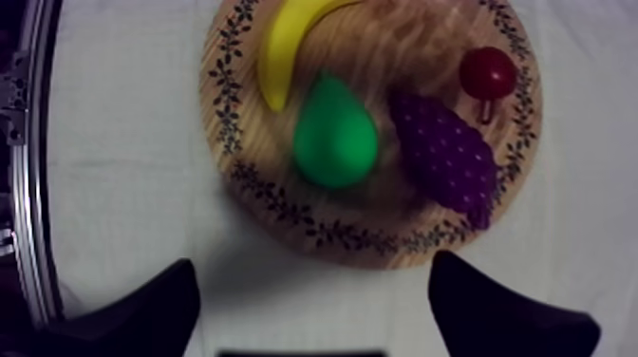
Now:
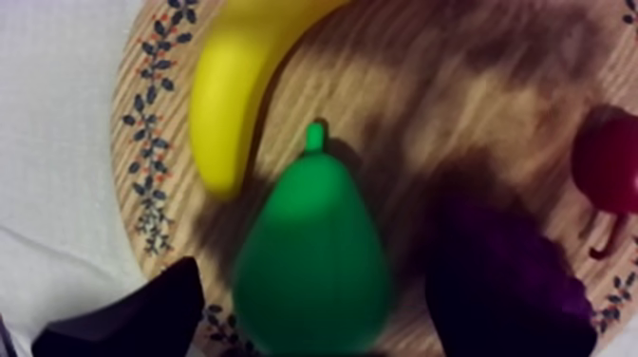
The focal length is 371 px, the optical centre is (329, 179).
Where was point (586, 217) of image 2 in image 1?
[477, 109]
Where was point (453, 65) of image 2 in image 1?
[387, 37]
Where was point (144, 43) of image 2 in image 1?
[222, 30]
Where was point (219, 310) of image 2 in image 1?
[273, 185]
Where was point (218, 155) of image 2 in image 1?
[278, 81]
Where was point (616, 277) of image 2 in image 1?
[508, 143]
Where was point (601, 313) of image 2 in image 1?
[506, 167]
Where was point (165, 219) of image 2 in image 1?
[238, 130]
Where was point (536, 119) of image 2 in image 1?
[435, 59]
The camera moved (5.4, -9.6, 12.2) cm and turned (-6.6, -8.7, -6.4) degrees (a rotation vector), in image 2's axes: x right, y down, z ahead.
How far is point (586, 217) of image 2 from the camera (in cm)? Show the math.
Same point in image 1: (477, 109)
Lens distortion: too large to triangulate
Depth by eye ≈ 14.8 cm
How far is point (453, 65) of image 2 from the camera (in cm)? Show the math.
Same point in image 1: (387, 37)
Lens distortion: too large to triangulate
Depth by eye ≈ 14.4 cm
